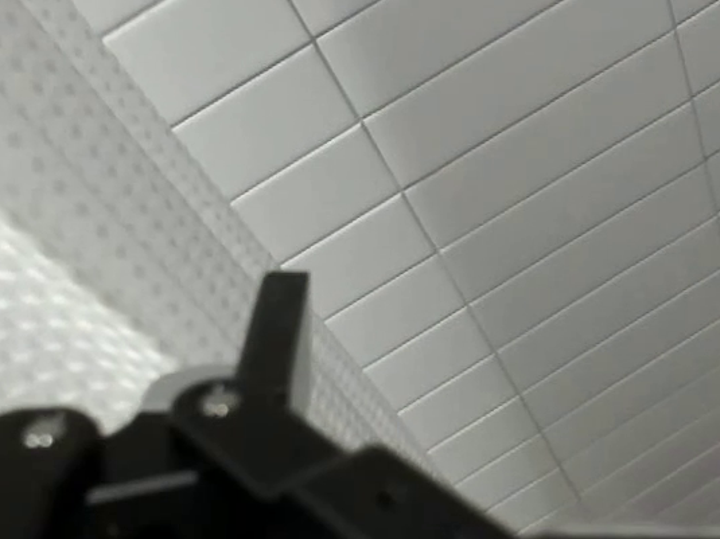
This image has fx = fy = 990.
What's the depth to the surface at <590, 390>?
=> About 99.3 centimeters.
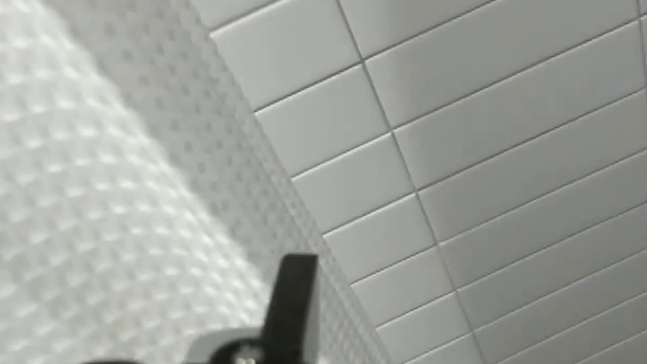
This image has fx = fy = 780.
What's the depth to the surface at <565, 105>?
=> About 68.5 centimeters.
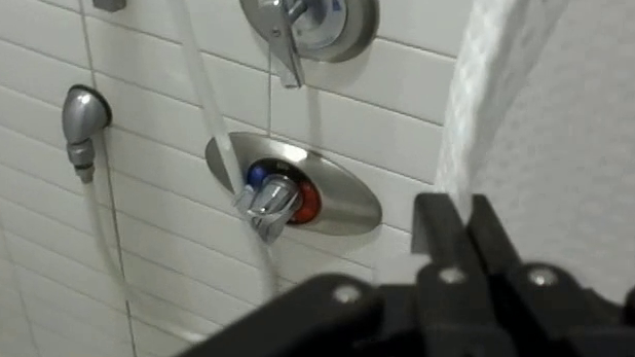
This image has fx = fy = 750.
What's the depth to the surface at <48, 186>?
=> About 109.1 centimeters.
